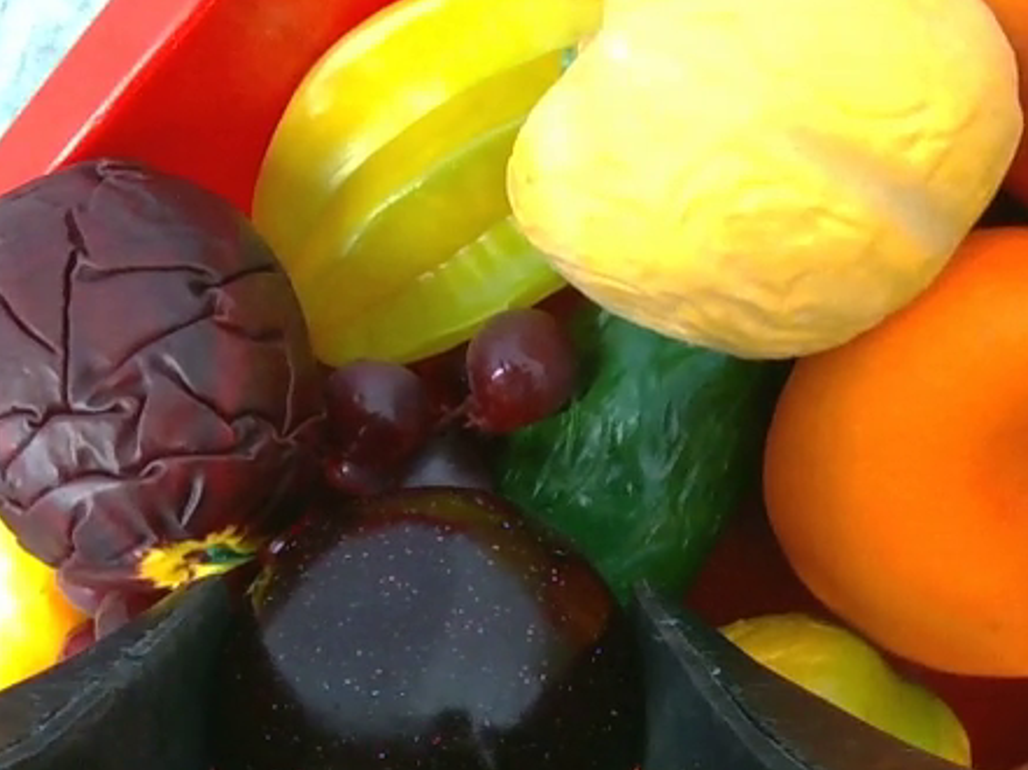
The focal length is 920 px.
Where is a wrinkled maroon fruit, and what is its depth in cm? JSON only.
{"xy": [115, 369], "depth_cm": 13.3}
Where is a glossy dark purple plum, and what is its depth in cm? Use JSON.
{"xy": [430, 708], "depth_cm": 11.8}
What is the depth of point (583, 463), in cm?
17.0
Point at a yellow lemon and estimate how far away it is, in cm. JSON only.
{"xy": [768, 136], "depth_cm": 10.7}
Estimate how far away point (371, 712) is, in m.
0.118
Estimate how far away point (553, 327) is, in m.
0.161
